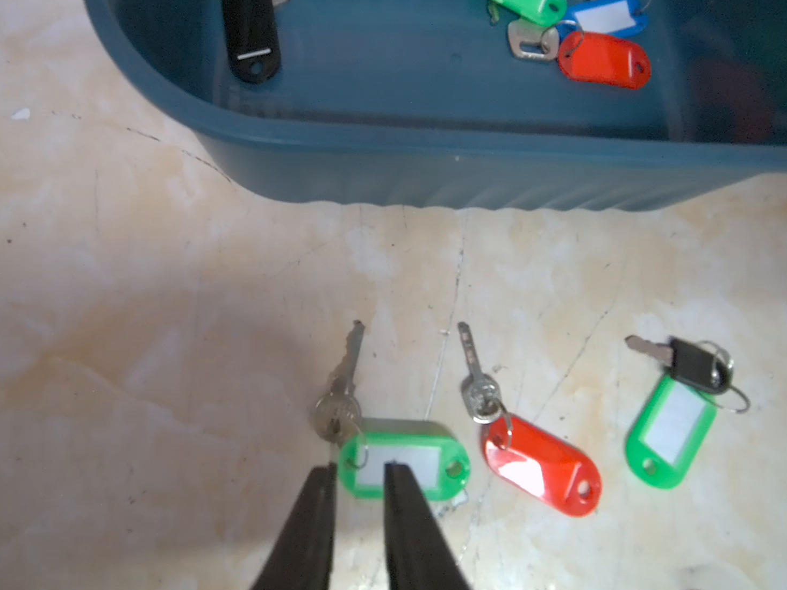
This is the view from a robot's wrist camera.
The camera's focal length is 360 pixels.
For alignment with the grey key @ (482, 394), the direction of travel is right.
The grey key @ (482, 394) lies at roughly 143 millimeters from the camera.
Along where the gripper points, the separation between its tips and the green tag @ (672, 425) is 44 millimeters.
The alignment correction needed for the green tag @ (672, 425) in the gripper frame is 129 millimeters right and 29 millimeters down.
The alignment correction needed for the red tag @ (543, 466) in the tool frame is 71 millimeters right and 34 millimeters down.
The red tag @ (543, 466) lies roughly 85 millimeters from the fingertips.
